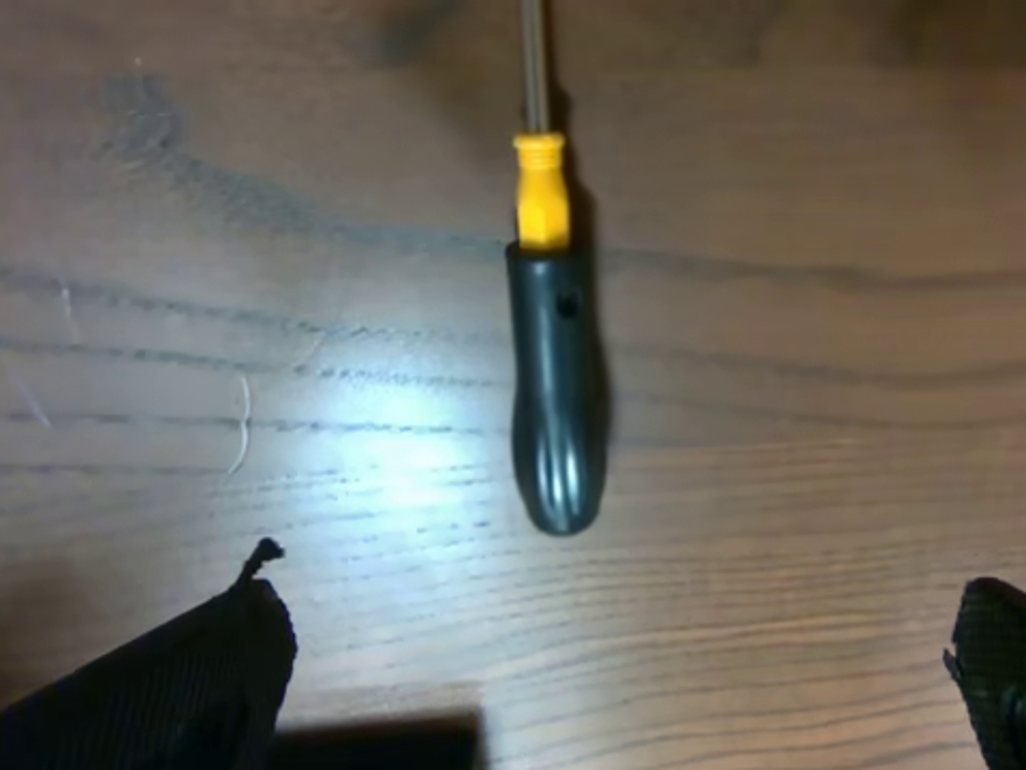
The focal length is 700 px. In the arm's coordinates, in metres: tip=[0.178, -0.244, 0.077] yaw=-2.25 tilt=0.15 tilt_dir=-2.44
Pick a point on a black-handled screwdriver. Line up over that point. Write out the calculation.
Black-handled screwdriver: pixel (552, 407)
Where the gripper would land: (571, 393)
Gap right in the picture ≈ -0.004 m
Gap up in the picture ≈ -0.003 m
Picture right, in the arm's axes = (cos(yaw), sin(yaw)) = (cos(-2.25), sin(-2.25)) = (-0.628, -0.778)
Picture up, in the arm's axes = (-sin(yaw), cos(yaw)) = (0.778, -0.628)
Move = gap right · picture right + gap up · picture up = -0.004 · (-0.628, -0.778) + (-0.003) · (0.778, -0.628) = (0.000, 0.005) m
Goal = tip + move = (0.178, -0.244) + (0.000, 0.005) = (0.178, -0.239) m
Distance to move = √(0.000² + 0.005²) = 0.005 m
Lined up before moving (within 0.02 m)? 0.005 < 0.02, so yes
